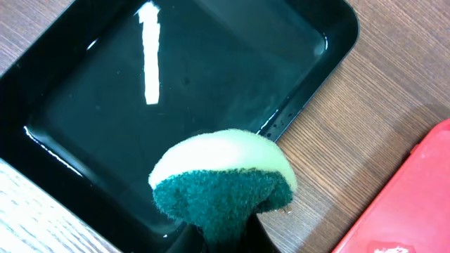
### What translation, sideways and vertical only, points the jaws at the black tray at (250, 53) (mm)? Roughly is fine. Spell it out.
right by twenty-five millimetres and up by forty millimetres

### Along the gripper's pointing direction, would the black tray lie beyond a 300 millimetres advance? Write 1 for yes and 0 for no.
0

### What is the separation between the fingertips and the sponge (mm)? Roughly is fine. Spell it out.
forty millimetres

